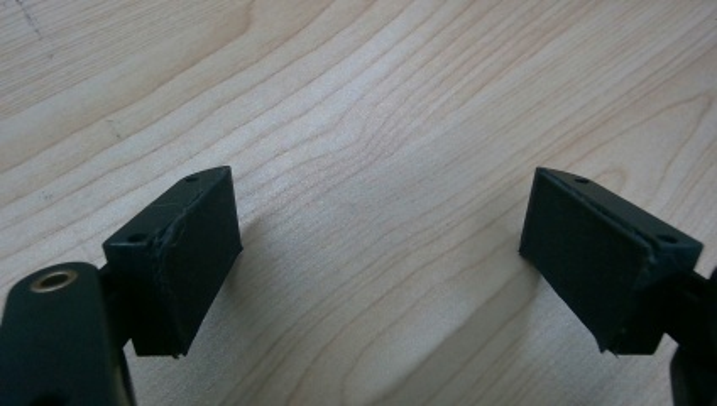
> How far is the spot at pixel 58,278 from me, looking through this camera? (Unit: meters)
0.065 m.
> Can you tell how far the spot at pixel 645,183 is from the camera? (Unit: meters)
0.117 m.
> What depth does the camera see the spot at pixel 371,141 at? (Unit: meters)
0.123 m.
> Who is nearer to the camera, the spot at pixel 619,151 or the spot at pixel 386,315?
The spot at pixel 386,315.
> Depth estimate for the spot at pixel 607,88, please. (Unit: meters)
0.134 m.
